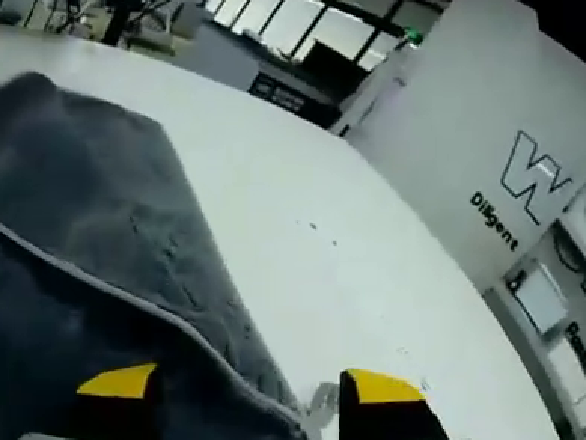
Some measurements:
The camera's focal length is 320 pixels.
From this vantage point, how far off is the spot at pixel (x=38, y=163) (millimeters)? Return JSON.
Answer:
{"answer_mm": 179}
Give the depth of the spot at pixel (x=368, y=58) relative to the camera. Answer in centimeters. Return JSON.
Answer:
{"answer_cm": 349.5}
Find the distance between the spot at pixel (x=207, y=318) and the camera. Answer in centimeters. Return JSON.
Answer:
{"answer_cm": 18.8}
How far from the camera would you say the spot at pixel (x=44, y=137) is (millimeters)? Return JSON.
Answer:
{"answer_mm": 201}
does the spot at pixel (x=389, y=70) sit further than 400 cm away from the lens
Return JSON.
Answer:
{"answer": false}
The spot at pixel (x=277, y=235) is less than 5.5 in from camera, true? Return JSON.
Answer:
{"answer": false}
